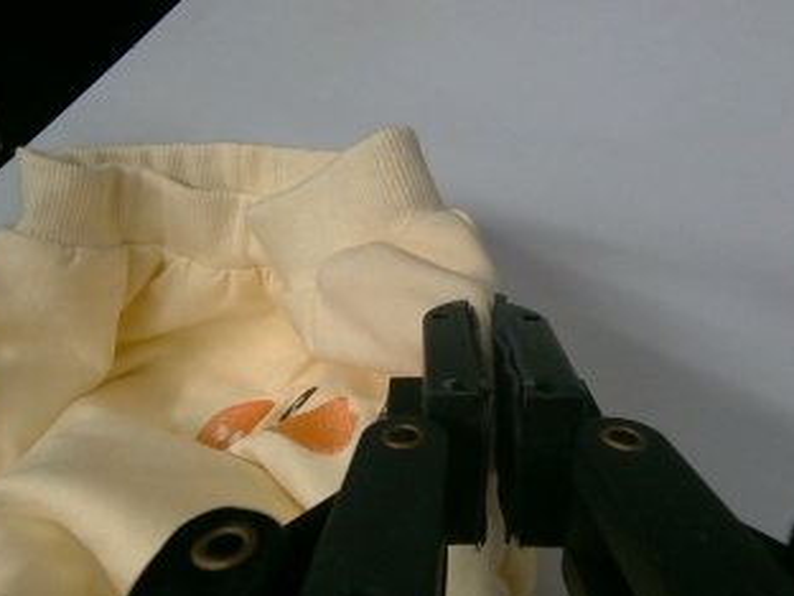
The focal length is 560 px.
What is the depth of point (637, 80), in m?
0.234
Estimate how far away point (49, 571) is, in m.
0.155
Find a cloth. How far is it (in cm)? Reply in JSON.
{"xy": [209, 283], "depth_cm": 21.3}
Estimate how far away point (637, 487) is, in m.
0.060
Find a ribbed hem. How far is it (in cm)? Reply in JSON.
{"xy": [197, 197], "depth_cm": 20.4}
